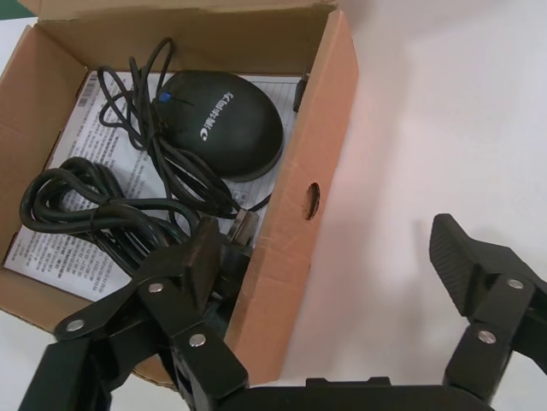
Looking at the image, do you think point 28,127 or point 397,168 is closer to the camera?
point 397,168

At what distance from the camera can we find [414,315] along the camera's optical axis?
0.175 meters

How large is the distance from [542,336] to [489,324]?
26 millimetres

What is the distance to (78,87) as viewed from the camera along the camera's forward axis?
1.033ft

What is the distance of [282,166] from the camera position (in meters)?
0.164

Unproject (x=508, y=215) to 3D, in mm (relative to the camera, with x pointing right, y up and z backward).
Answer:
(113, -5, -169)

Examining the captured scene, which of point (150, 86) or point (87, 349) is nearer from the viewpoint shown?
point (87, 349)

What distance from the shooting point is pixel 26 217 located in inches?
10.09

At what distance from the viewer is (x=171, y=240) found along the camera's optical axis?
0.199 m

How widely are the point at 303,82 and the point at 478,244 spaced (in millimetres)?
142

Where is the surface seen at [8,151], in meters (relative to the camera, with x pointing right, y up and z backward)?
(-0.187, 0.038, -0.279)

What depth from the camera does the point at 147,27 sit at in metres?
0.247

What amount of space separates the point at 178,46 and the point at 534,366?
268mm

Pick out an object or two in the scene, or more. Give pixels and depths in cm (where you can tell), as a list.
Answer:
- table (522, 128): 17.6 cm
- cable (88, 217)
- mouse (220, 124): 20.4 cm

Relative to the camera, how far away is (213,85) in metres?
0.215

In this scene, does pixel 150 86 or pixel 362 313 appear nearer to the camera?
pixel 362 313

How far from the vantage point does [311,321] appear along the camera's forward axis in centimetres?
19.5

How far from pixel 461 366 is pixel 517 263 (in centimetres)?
5.5
